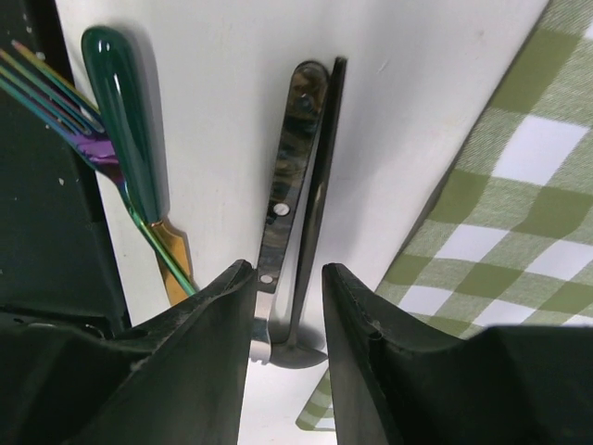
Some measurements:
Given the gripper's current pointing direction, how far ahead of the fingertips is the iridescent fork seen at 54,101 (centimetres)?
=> 2.9 cm.
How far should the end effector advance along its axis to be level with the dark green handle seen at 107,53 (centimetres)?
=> 2.5 cm.
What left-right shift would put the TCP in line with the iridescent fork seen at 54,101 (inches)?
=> 3.2 in left.
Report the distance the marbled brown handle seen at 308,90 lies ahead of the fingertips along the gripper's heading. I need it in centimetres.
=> 2.5 cm.
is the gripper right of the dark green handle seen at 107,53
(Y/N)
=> Y.
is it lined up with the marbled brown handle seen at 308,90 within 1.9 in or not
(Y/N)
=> N.
